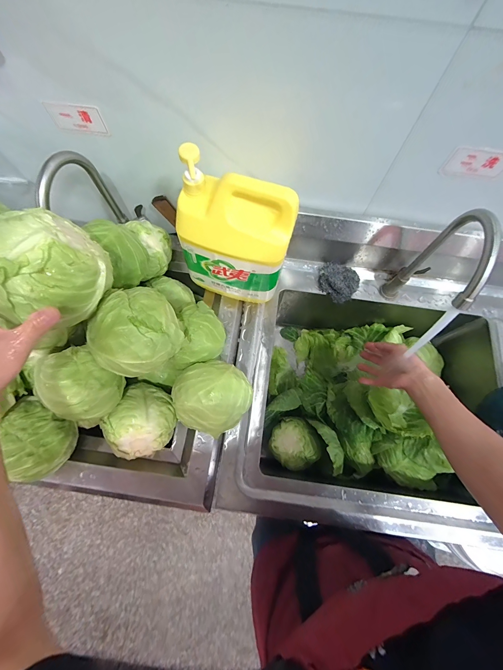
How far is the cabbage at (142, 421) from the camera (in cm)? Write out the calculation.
Edges: (165, 392), (116, 456)
True span ~ 15.1 cm
Span in pixels = sqrt((165 - 116)**2 + (456 - 392)**2) = 81 px
Focal length ~ 280 px
Distance from the camera = focal length * true span / span in pixels = 280 * 15.1 / 81 = 52.2 cm
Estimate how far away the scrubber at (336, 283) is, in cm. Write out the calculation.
Edges: (317, 281), (359, 281)
True span ~ 10.2 cm
Span in pixels = 359 - 317 = 42 px
Distance from the camera = focal length * true span / span in pixels = 280 * 10.2 / 42 = 68.0 cm
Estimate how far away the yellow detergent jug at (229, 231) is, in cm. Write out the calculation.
Edges: (181, 144), (270, 299)
True span ~ 33.4 cm
Span in pixels = sqrt((270 - 181)**2 + (299 - 144)**2) = 179 px
Distance from the camera = focal length * true span / span in pixels = 280 * 33.4 / 179 = 52.2 cm
